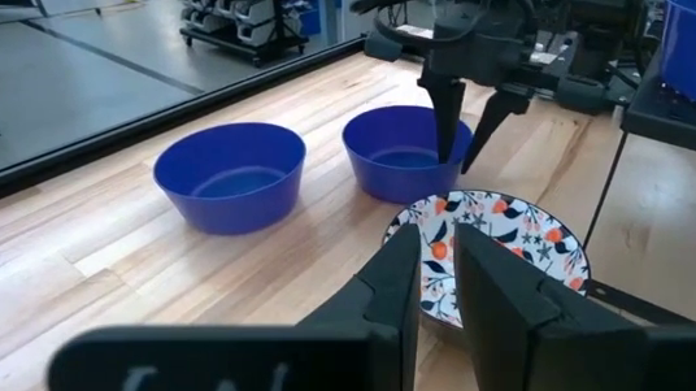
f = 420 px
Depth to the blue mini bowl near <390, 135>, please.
43.4 centimetres
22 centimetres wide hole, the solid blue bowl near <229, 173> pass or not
yes
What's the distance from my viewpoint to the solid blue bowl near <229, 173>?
39.7 centimetres
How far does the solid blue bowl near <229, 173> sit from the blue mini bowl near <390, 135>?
16.1 centimetres
